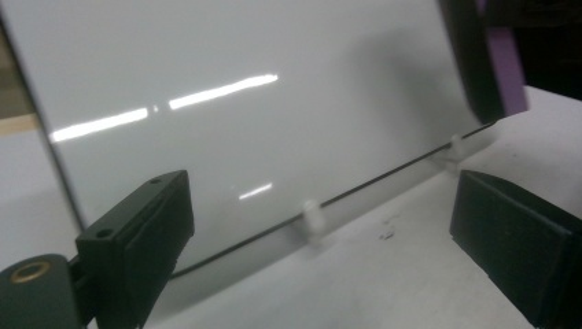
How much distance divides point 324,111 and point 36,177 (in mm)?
258

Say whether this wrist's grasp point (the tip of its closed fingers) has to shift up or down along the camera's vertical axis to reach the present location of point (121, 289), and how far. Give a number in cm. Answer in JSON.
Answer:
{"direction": "down", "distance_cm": 1.8}

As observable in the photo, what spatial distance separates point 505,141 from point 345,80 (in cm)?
23.2

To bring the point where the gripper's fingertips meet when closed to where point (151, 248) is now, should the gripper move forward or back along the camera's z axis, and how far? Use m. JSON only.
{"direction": "back", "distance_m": 0.043}

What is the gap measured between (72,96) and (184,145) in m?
0.060

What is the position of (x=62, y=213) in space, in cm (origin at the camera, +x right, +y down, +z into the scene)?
(-17.9, 3.8, 23.1)

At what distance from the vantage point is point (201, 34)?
0.185 m

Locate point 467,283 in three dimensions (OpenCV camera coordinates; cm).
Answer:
(11.7, 7.9, 19.6)

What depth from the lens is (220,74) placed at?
0.187 meters

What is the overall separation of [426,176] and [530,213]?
0.225 metres

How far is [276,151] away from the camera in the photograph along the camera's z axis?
19.9 cm

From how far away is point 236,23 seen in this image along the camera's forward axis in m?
0.196

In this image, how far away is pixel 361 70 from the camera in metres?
0.239

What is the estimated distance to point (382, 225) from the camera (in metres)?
0.232

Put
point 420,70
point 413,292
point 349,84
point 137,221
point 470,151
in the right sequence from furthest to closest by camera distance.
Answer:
point 470,151
point 420,70
point 349,84
point 413,292
point 137,221

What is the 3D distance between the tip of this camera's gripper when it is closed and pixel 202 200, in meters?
0.088

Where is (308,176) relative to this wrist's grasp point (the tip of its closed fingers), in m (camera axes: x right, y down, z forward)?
(0.002, 0.000, 0.093)

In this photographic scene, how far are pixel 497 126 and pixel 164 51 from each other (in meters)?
0.378

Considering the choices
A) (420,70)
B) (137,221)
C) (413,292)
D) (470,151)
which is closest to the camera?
(137,221)

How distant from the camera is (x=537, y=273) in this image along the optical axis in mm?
67

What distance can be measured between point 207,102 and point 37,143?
9.36 inches

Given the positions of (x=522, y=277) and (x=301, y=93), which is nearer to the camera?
(x=522, y=277)

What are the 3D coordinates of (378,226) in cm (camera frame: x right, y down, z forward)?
(6.8, 4.8, 23.1)

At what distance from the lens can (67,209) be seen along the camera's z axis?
9.25 inches

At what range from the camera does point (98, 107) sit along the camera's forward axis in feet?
0.515

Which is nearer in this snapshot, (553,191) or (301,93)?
(301,93)

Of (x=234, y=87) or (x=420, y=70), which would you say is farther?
(x=420, y=70)
